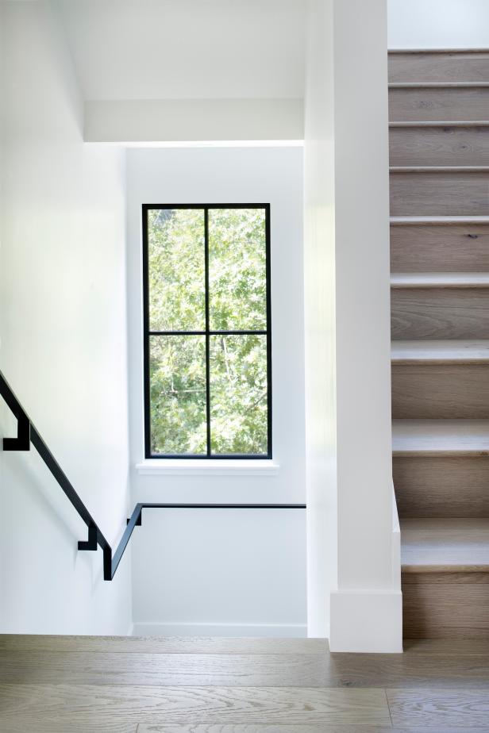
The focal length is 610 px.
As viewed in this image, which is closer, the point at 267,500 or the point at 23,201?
the point at 23,201

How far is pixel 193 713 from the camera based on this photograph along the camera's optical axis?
3.81 ft

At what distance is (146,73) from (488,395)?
2.02m

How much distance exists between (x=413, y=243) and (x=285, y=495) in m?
2.50

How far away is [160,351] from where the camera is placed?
14.6 ft

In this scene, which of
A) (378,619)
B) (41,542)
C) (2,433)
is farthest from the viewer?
(41,542)

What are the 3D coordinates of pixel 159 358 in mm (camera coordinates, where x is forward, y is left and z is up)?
(4453, 618, 55)

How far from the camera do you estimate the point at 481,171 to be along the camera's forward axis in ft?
8.01

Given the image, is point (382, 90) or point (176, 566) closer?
point (382, 90)

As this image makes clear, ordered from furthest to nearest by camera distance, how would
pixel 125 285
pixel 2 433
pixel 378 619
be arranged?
1. pixel 125 285
2. pixel 2 433
3. pixel 378 619

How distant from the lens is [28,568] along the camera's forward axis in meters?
2.12

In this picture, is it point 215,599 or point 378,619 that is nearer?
point 378,619

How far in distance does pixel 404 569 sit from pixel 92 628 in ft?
7.21

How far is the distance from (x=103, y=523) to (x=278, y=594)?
63.0 inches

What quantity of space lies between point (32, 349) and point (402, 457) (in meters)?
1.35

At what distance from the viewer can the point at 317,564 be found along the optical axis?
226 centimetres

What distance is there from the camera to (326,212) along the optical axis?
1636 millimetres

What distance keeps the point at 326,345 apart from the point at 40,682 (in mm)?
1050

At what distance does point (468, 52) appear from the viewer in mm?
2967

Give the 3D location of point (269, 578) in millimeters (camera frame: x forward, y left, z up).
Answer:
(4340, -177, -1499)

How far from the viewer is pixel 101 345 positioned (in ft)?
11.2

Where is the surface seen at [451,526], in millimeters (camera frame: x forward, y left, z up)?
(1605, -540, -418)

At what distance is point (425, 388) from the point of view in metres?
1.90
